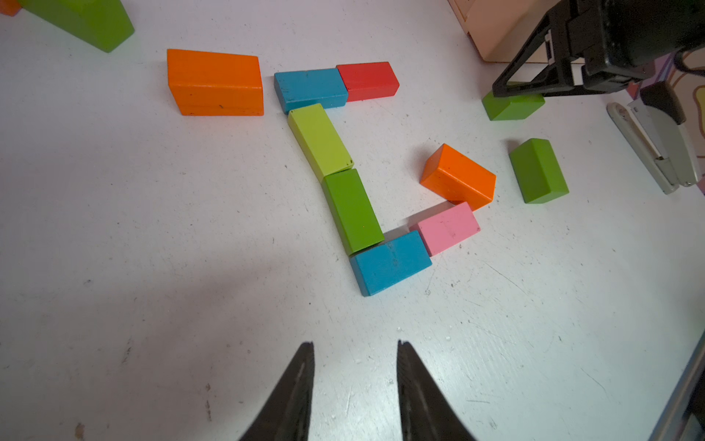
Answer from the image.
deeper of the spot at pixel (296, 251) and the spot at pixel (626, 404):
The spot at pixel (626, 404)
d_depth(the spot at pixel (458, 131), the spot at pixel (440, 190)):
4 centimetres
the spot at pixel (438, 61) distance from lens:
31 centimetres
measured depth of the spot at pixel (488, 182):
22 centimetres
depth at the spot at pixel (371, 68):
24 centimetres
